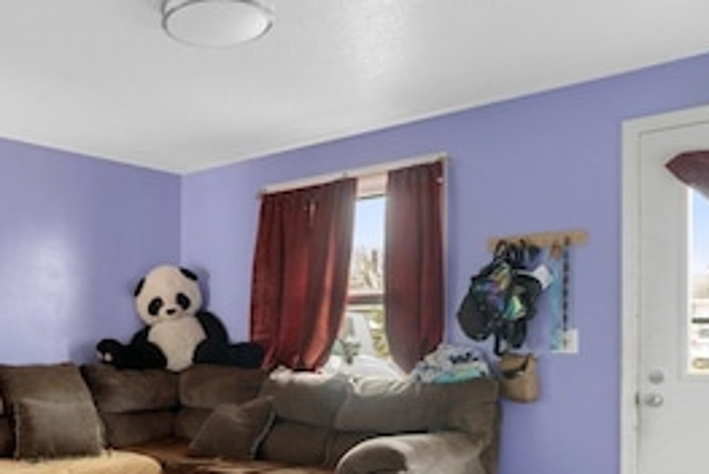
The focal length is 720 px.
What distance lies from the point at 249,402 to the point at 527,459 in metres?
1.56

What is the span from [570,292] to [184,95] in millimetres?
2125

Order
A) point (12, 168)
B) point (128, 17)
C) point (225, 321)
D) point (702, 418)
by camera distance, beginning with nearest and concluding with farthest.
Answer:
point (128, 17), point (702, 418), point (12, 168), point (225, 321)

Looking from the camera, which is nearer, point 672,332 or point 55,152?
point 672,332

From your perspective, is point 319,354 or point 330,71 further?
point 319,354

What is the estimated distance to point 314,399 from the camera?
4.00 metres

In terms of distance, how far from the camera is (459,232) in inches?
163

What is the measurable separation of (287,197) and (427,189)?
102 cm

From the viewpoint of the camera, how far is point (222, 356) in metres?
4.81

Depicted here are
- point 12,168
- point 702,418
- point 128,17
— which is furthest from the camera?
point 12,168

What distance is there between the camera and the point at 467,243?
410 centimetres

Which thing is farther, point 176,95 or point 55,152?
point 55,152

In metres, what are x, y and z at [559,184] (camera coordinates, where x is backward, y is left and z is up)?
(-3.87, -0.92, 0.22)

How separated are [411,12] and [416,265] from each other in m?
1.58

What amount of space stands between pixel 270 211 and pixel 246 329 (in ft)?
2.72

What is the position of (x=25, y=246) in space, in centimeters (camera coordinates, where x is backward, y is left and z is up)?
(-432, 211, -5)

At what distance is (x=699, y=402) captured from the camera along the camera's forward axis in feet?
11.2

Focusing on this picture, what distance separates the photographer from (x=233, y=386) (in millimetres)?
4501

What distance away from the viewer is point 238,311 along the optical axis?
197 inches

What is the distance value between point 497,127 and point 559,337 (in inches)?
44.2

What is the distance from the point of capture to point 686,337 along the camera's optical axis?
3470 mm

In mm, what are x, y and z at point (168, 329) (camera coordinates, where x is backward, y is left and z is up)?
(-4854, 1308, -646)

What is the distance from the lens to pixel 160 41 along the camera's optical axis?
3.08m
